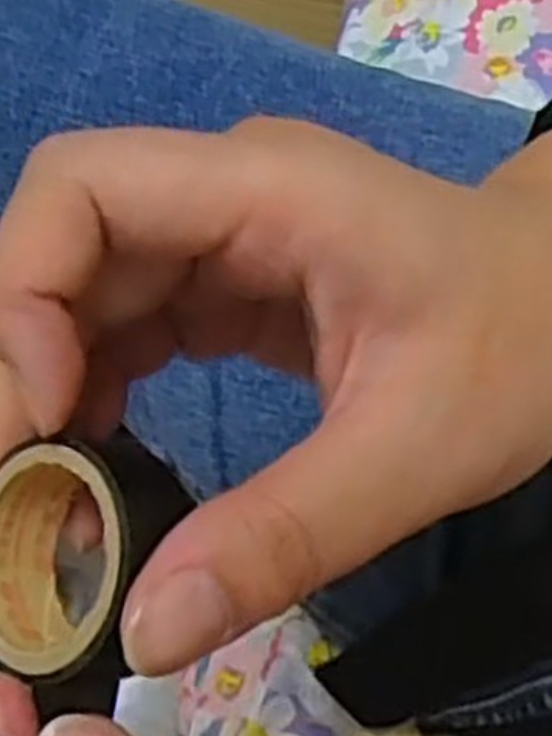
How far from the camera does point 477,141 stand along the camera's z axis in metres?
0.421

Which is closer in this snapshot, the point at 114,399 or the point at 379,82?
the point at 114,399

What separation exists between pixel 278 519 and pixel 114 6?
0.292 m

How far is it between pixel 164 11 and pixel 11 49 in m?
0.066

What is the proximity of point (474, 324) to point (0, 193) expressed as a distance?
0.254 m

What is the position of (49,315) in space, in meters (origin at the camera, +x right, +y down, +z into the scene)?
(-0.038, -0.009, 0.183)

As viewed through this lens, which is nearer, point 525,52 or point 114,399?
point 114,399

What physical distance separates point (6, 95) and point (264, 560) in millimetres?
271

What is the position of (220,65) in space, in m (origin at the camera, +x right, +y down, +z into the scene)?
(-0.021, -0.117, 0.410)

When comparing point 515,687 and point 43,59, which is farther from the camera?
point 43,59

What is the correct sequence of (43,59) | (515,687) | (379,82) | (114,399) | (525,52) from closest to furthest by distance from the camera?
(114,399)
(515,687)
(43,59)
(379,82)
(525,52)

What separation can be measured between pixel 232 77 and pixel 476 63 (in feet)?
0.679

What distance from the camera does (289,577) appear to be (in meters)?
0.180

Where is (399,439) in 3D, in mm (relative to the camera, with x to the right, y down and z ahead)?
(21, 12, 190)

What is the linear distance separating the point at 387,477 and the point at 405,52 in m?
0.438

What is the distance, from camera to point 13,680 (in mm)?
185

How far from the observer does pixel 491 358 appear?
19.8cm

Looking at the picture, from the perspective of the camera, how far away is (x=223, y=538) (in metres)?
0.178

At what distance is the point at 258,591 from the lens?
0.586 feet

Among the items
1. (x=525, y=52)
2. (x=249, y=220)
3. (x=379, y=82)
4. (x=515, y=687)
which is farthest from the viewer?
(x=525, y=52)

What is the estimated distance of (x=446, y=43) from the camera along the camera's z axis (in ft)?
1.883

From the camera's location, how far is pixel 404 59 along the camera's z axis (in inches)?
22.75

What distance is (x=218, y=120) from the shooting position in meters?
0.405
